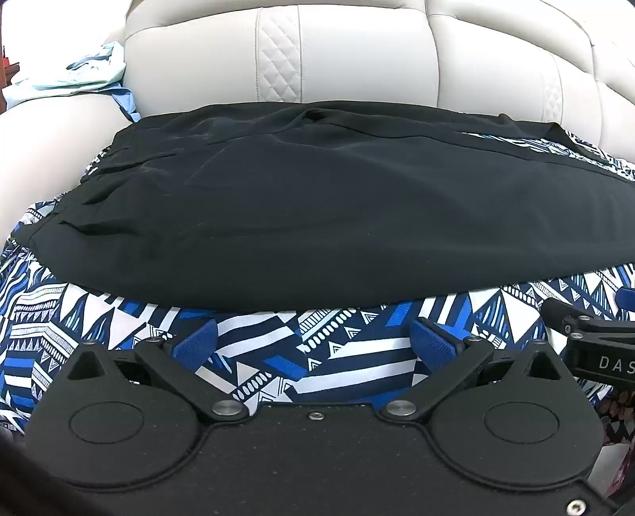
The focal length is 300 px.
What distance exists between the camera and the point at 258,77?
0.48 meters

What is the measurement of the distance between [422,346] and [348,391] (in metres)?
0.04

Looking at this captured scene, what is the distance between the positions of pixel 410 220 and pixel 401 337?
0.07m

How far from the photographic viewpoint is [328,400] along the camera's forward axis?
0.369ft

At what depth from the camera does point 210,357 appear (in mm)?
125

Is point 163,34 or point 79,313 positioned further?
point 163,34

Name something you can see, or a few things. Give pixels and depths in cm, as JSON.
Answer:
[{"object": "beige leather sofa backrest", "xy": [357, 52], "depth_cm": 47.3}]

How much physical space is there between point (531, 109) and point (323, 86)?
1.641ft

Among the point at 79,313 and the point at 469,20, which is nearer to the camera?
the point at 79,313

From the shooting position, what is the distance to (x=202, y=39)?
0.45 m

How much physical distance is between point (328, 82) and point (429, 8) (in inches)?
13.43

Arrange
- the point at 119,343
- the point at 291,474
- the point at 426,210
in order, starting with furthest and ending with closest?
the point at 426,210, the point at 119,343, the point at 291,474

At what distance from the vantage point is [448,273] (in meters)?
0.14

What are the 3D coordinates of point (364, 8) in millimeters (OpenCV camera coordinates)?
(99, -499, 458)

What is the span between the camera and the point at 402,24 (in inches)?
18.38

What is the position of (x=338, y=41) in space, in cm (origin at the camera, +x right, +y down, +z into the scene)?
(4.2, -39.5, 46.2)

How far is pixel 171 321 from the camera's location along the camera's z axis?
0.14 metres

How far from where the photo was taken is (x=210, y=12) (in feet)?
1.45
